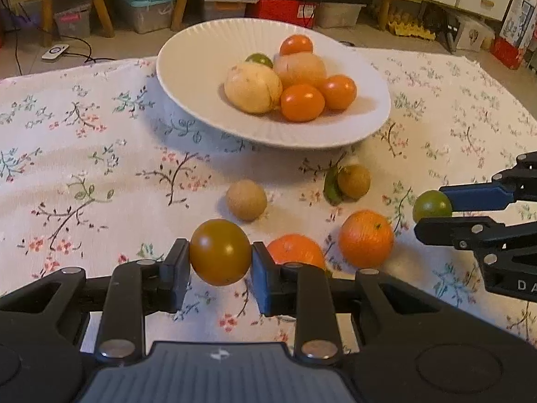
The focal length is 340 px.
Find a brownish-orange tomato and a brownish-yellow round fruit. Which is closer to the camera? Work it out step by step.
Brownish-orange tomato: at (302, 102), depth ≈ 27.5 cm
Brownish-yellow round fruit: at (220, 254), depth ≈ 14.0 cm
Depths: 14.0 < 27.5
Closer: brownish-yellow round fruit
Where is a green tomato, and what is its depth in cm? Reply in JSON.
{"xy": [430, 204], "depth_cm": 18.4}
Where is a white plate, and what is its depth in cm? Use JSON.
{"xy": [195, 61], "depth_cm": 31.4}
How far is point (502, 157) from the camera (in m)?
0.295
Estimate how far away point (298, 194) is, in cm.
25.3
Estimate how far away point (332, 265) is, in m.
0.213
